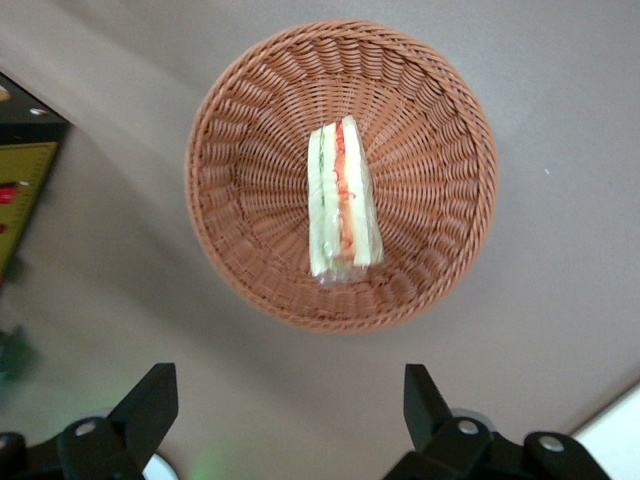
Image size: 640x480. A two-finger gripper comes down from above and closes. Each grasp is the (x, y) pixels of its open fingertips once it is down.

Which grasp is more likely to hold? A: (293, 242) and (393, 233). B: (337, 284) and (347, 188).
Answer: A

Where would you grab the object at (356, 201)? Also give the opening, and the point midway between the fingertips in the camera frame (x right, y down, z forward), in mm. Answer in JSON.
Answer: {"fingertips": [[295, 227], [390, 228]], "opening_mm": 81, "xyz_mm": [16, -15, 329]}

